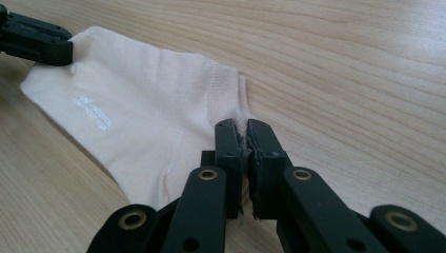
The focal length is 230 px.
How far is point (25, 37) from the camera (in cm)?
16.0
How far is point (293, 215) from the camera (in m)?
0.06
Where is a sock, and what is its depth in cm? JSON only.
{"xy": [137, 127], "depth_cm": 13.9}
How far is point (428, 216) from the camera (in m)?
0.09
